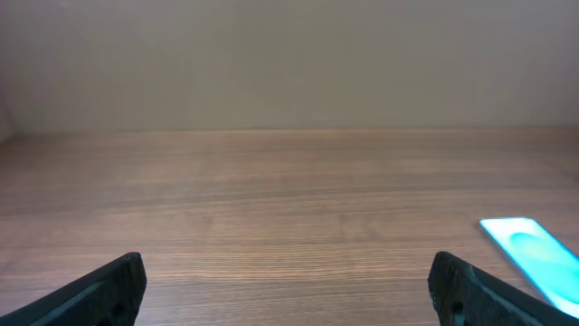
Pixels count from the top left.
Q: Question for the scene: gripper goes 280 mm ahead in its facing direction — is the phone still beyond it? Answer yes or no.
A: no
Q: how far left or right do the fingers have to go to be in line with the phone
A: 271 mm to the right
